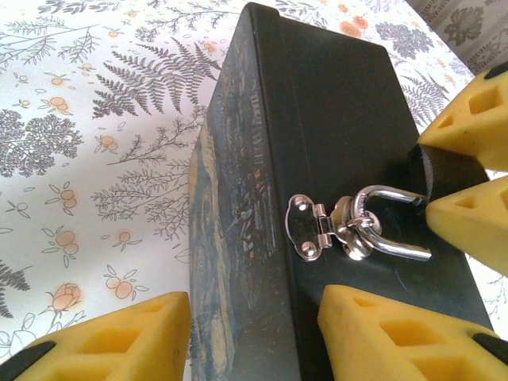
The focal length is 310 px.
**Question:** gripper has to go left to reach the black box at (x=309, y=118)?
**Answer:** No.

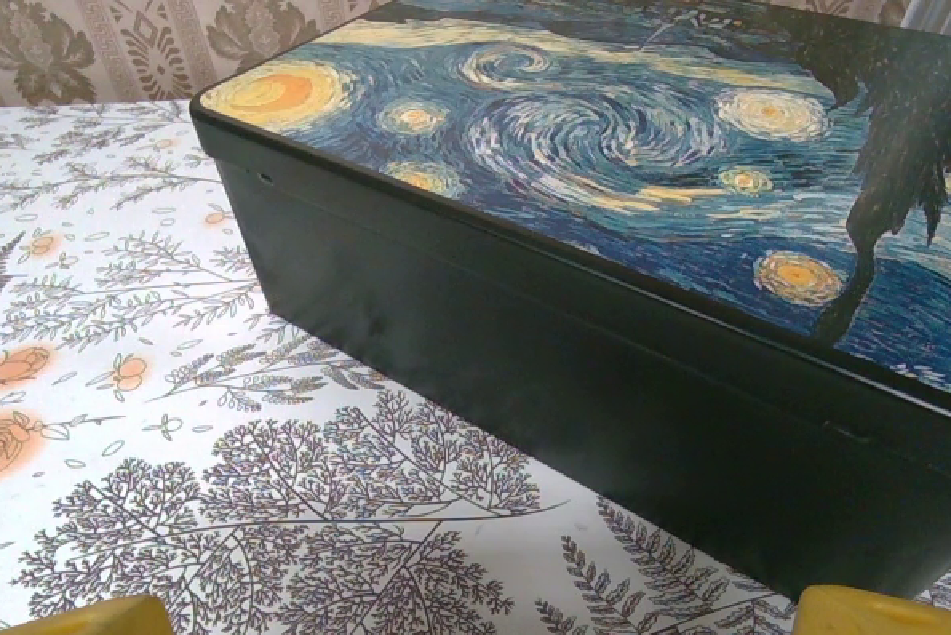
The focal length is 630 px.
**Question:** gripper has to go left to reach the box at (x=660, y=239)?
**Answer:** No.

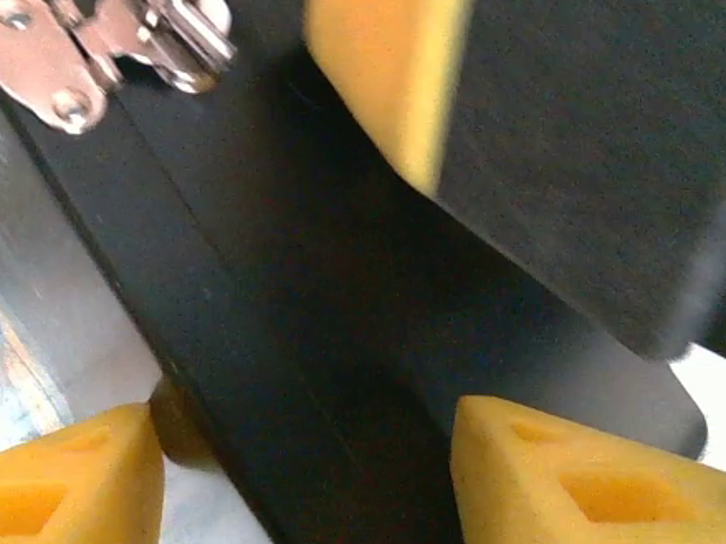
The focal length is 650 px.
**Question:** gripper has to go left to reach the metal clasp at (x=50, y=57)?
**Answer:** Yes.

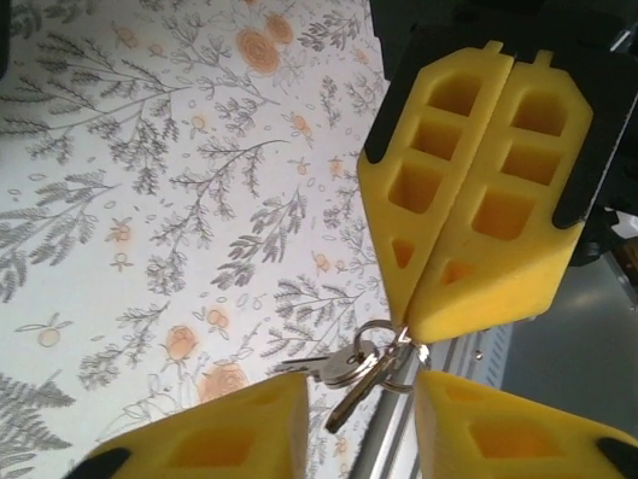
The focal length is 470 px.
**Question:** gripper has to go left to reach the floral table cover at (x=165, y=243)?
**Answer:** Yes.

